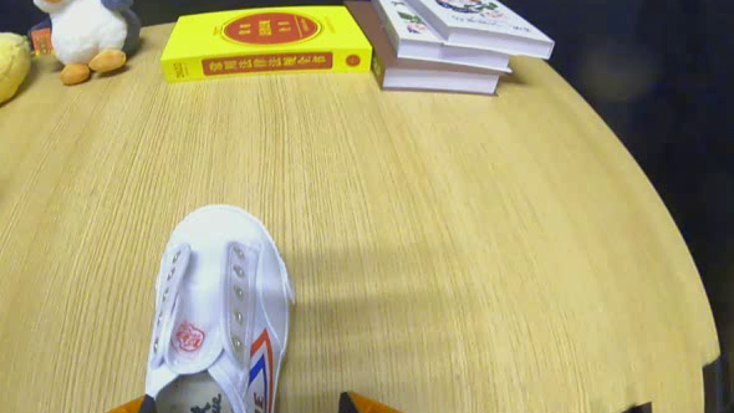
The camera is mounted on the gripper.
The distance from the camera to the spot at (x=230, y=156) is 360 mm.
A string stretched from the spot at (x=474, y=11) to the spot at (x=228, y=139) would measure 378 mm.
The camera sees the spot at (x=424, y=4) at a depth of 472 mm.
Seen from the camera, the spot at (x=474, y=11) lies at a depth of 475 mm.
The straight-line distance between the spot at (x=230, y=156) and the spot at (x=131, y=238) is 127 mm.
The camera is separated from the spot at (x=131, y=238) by 288 mm.
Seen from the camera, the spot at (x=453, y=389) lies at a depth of 244 mm.
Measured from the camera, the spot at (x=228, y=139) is 376 mm away.
